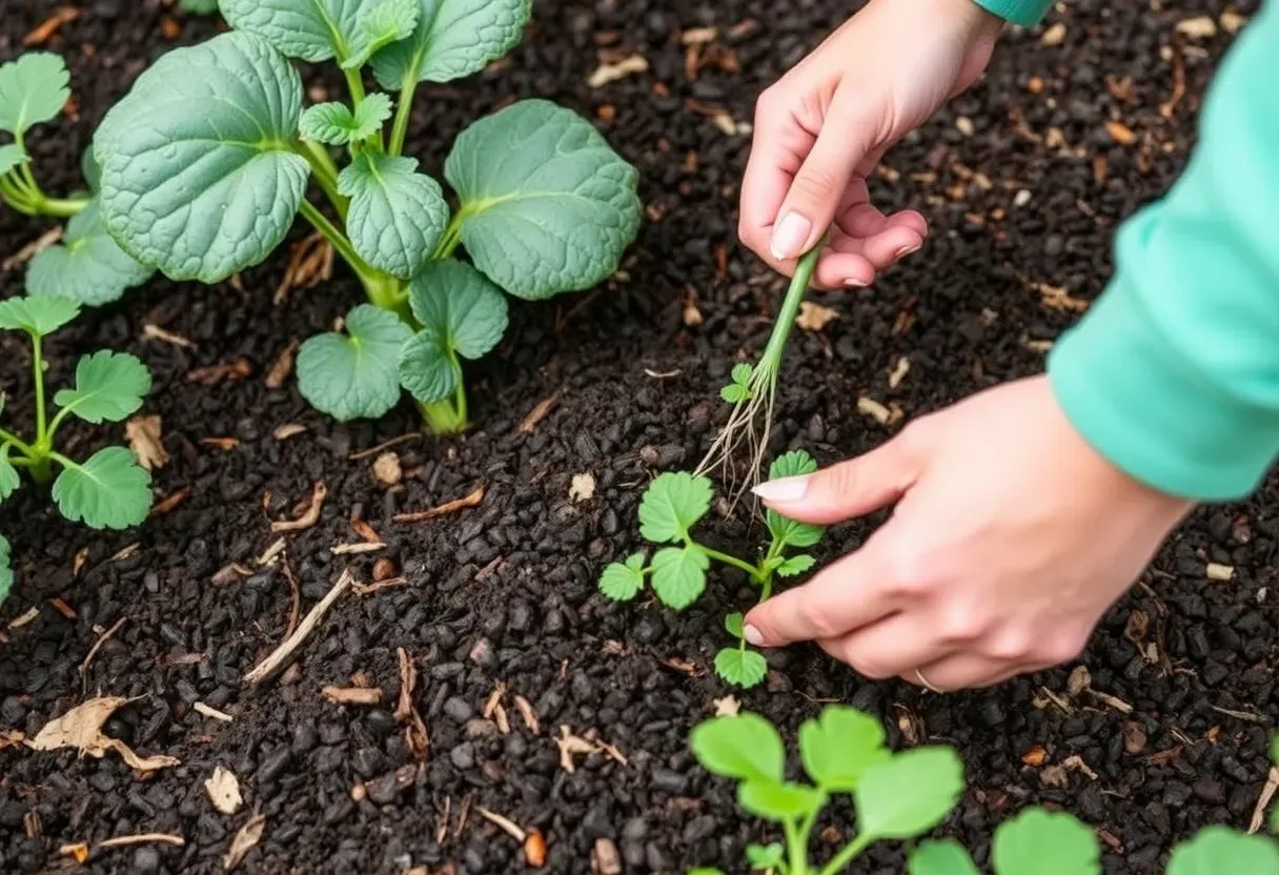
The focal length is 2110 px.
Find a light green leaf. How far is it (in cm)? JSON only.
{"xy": [203, 159], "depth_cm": 77.4}
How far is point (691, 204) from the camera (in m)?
0.92
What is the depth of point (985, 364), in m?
0.88
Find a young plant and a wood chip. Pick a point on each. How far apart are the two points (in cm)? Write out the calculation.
Young plant: pixel (697, 557), depth ≈ 71.4 cm
Wood chip: pixel (443, 508), depth ≈ 80.7 cm
Difference across the image ≈ 9.6 cm
Depth difference = 80.7 - 71.4 = 9.3 cm
Distance = sqrt(difference across the image^2 + depth difference^2) = sqrt(9.6^2 + 9.3^2) = 13.4 cm
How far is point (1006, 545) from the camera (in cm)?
63.5
